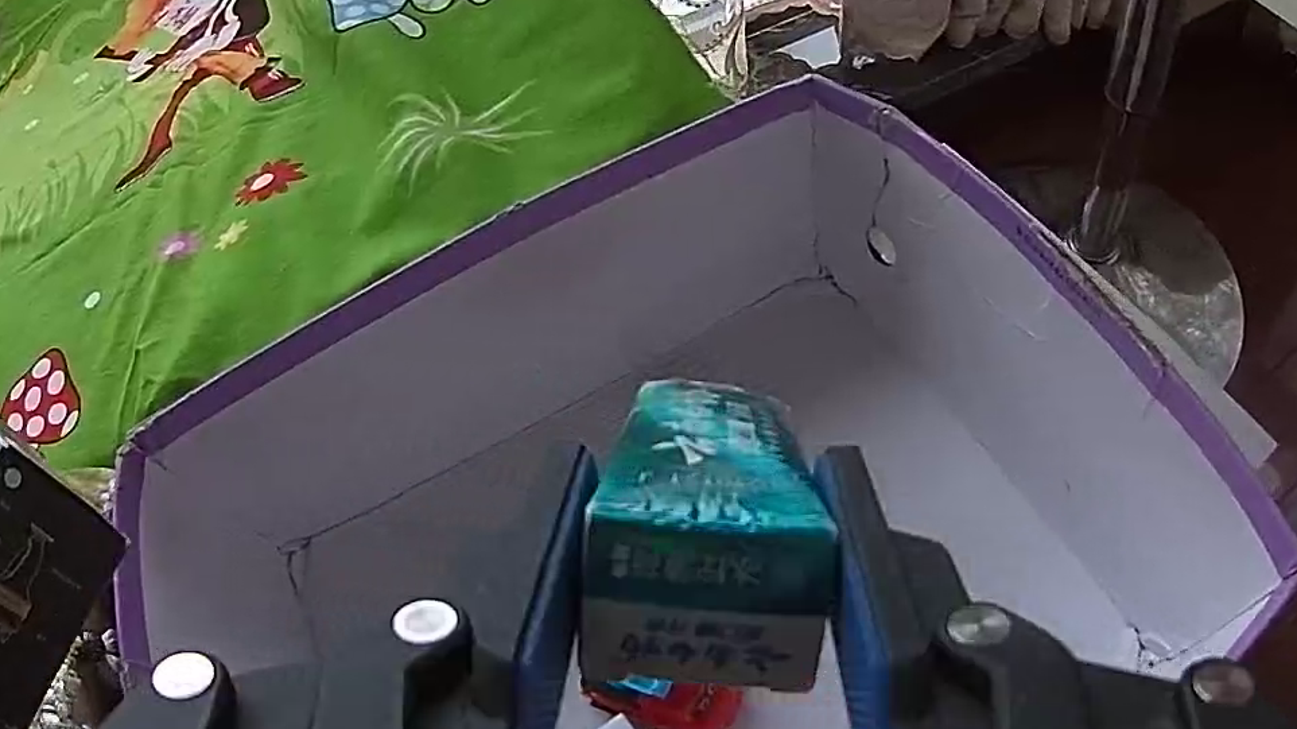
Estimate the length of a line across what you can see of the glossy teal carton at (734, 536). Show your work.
True span: about 3.1 cm
Opposite edges: (586, 533), (837, 539)
Span in pixels = sqrt((837 - 586)^2 + (539 - 533)^2) = 251 px
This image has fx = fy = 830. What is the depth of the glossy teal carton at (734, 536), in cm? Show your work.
Depth = focal length * true span / span in pixels = 830 * 3.1 / 251 = 10.3 cm
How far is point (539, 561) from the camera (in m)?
0.088
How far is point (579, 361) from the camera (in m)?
0.343
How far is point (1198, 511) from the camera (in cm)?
20.5
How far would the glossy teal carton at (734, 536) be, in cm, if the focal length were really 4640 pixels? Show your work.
Depth = focal length * true span / span in pixels = 4640 * 3.1 / 251 = 57.3 cm
